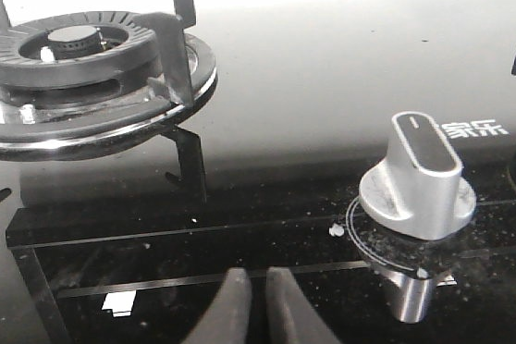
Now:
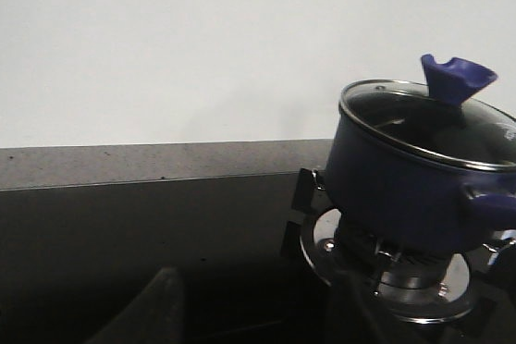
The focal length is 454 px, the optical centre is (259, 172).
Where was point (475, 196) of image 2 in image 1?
out of view
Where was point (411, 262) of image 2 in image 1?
out of view
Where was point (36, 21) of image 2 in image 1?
out of view
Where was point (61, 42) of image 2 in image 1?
out of view
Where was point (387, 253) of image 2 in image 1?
out of view
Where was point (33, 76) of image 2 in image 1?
out of view
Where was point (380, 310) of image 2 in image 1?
on the gripper
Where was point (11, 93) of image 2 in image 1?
out of view
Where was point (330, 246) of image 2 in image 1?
out of view
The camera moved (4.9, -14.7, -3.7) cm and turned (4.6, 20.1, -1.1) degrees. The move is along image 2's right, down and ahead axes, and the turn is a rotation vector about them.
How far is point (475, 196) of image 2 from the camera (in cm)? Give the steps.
Same point in image 1: out of view, so can't triangulate
Estimated depth: about 31.6 cm
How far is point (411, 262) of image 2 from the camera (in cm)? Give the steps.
Same point in image 1: out of view, so can't triangulate
Estimated depth: about 39.3 cm
